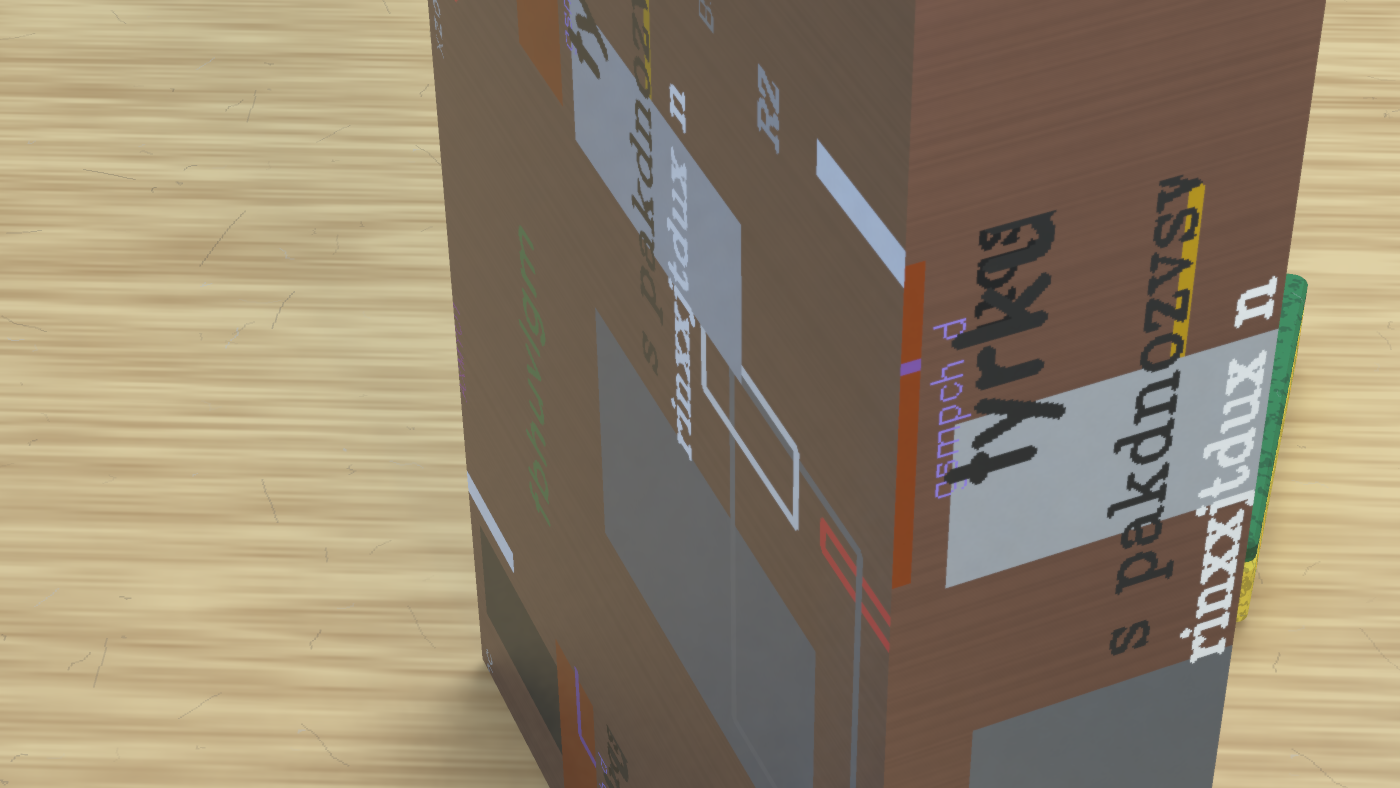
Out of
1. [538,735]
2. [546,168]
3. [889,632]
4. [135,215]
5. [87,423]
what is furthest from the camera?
[135,215]

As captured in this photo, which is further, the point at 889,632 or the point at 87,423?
the point at 87,423

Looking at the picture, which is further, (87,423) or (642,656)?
(87,423)

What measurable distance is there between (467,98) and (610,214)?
0.07 m

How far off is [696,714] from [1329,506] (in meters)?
0.24

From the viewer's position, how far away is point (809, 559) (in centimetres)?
43.0

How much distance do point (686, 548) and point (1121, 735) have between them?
82mm

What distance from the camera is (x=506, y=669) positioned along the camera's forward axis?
63.9cm

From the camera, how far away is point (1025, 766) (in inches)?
17.19

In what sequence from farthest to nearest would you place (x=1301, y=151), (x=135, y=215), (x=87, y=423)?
1. (x=135, y=215)
2. (x=87, y=423)
3. (x=1301, y=151)

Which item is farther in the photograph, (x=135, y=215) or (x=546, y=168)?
(x=135, y=215)

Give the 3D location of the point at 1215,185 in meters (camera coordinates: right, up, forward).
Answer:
(0.064, 0.026, 0.379)

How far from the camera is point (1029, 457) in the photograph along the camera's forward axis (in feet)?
1.30

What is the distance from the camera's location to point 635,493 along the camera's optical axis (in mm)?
507

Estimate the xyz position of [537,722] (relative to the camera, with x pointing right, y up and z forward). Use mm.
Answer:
(-33, -68, 625)

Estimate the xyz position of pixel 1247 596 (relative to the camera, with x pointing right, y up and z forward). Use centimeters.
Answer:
(11.9, -4.4, 65.9)

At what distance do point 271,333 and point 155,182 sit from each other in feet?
0.24

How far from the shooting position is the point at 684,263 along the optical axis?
1.469ft

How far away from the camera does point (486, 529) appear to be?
621mm

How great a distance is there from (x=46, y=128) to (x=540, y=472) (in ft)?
0.98

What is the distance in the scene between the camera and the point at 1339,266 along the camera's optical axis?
76.1cm

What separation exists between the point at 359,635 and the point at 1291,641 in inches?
8.02

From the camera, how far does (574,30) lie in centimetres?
46.8
